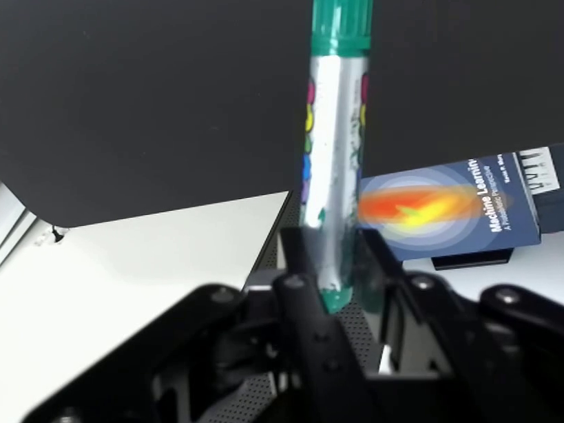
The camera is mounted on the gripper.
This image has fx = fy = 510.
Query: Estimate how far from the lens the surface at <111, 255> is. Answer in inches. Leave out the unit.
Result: 54.0
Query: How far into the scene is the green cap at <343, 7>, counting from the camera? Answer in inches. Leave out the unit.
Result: 5.9
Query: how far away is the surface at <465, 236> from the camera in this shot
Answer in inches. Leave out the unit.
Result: 29.4
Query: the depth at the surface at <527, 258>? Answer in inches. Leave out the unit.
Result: 31.6
